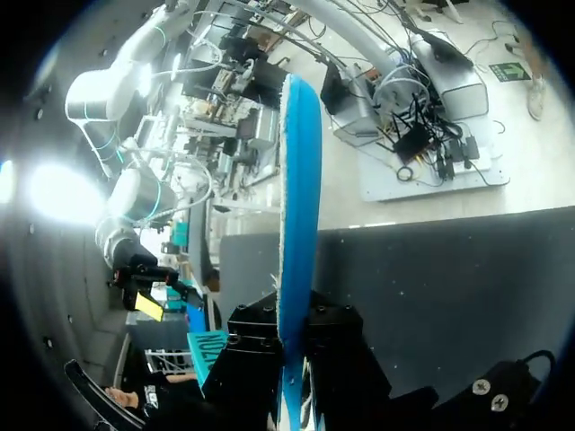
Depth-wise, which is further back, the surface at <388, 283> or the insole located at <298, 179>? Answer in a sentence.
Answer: Between the surface at <388, 283> and the insole located at <298, 179>, the more distant from the lens is the surface at <388, 283>.
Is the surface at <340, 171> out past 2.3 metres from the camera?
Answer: No.
